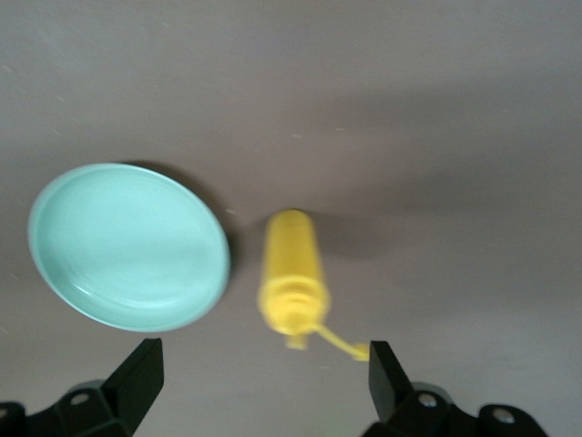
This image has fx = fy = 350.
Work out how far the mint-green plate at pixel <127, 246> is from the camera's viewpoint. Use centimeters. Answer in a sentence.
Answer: The camera is separated from the mint-green plate at pixel <127, 246> by 38.6 centimeters.
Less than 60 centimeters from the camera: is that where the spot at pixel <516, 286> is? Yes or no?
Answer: yes
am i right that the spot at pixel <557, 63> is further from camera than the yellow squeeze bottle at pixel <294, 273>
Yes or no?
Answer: yes
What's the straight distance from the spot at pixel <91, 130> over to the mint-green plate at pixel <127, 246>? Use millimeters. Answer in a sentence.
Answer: The estimated distance from the mint-green plate at pixel <127, 246> to the spot at pixel <91, 130> is 125 millimeters.
